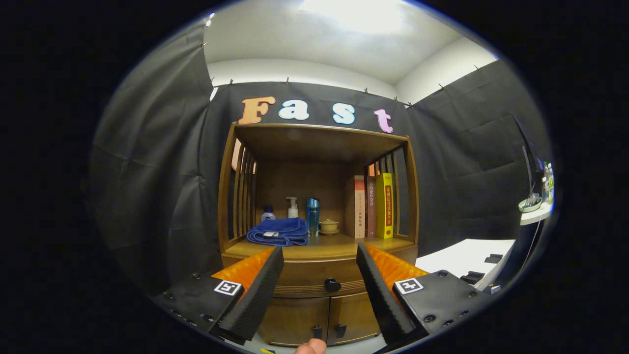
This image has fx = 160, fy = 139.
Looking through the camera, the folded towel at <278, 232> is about 501mm away.
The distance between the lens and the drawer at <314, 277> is 359mm.
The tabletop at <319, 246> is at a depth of 497mm.
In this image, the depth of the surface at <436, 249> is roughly 1028mm.
